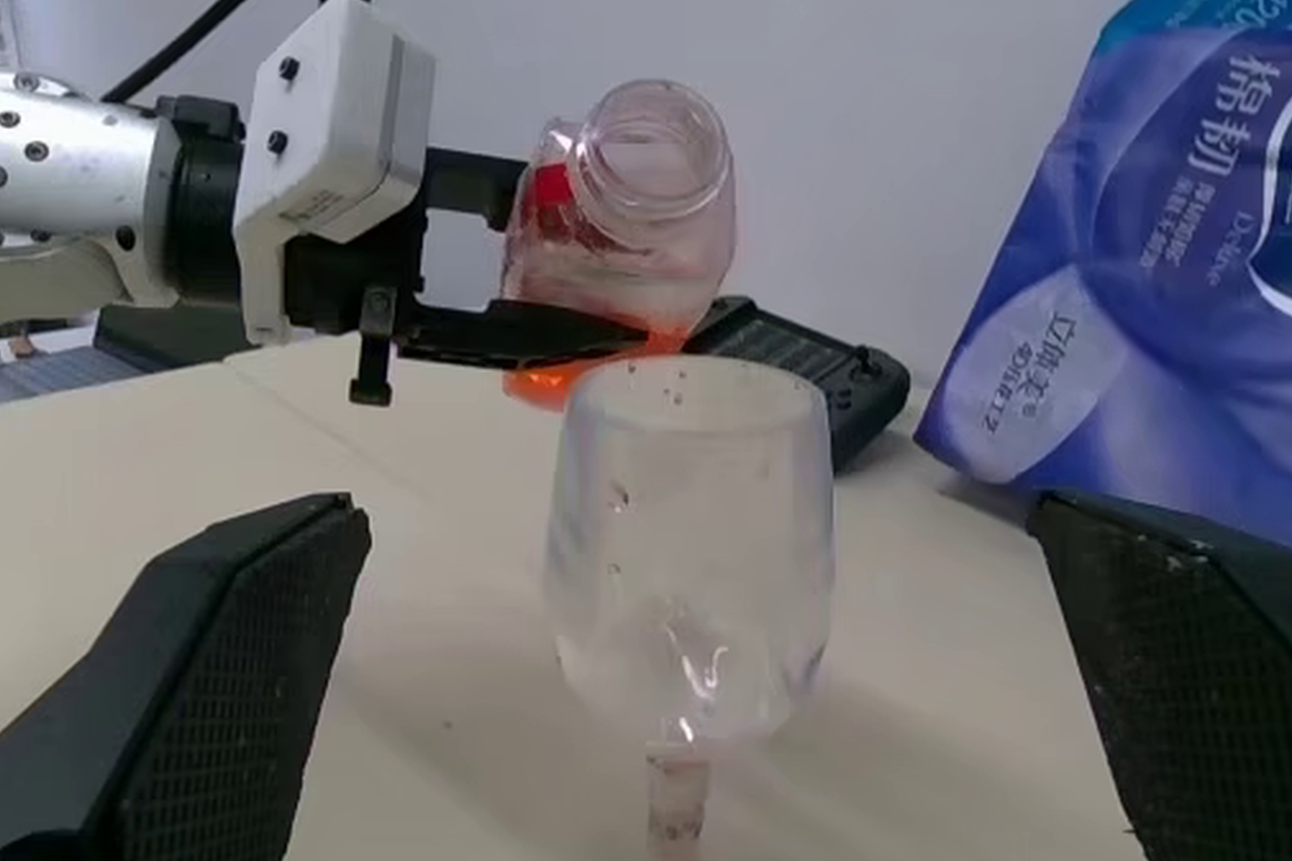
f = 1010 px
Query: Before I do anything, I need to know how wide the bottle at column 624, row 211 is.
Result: approximately 5.7 cm
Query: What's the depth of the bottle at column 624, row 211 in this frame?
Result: approximately 25.2 cm
